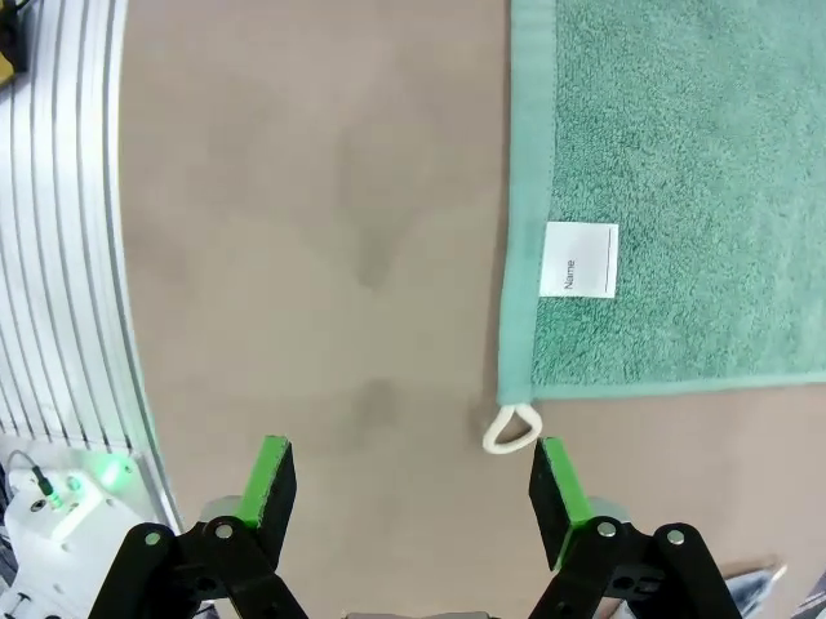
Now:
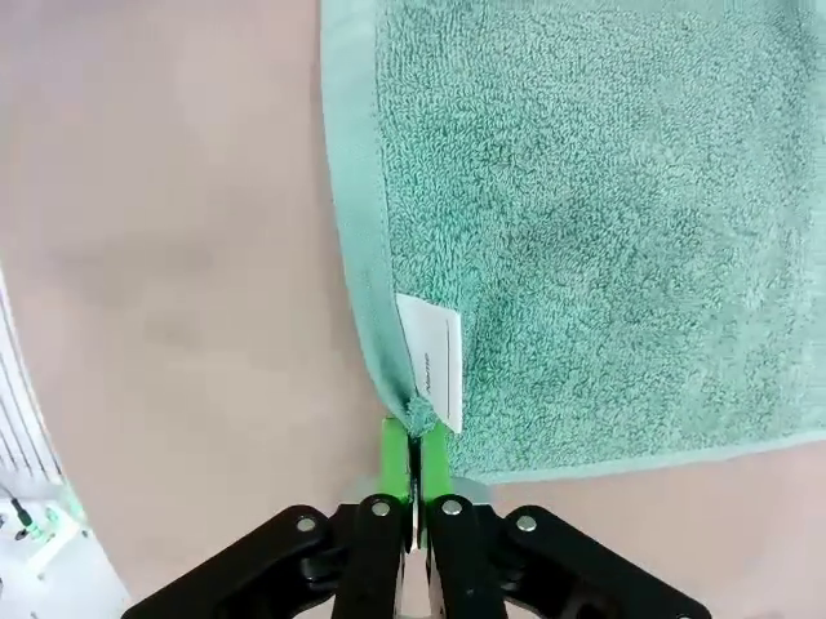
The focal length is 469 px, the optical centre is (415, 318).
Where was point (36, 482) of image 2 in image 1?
[57, 450]
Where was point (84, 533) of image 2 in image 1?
[108, 501]
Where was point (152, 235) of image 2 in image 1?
[322, 175]
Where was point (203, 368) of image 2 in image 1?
[354, 300]
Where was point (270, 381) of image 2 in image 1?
[418, 312]
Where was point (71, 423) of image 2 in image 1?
[178, 362]
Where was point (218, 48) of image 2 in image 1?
[406, 24]
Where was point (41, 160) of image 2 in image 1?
[192, 94]
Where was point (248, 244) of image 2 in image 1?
[419, 191]
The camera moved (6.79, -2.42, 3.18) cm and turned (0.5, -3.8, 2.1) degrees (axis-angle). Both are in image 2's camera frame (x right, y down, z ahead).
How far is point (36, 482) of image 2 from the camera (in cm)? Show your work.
Same point in image 1: (57, 450)
Lens distortion: too large to triangulate
Depth ≈ 36.9 cm
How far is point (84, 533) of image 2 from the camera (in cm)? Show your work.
Same point in image 1: (108, 501)
Lens distortion: too large to triangulate
Depth ≈ 36.7 cm
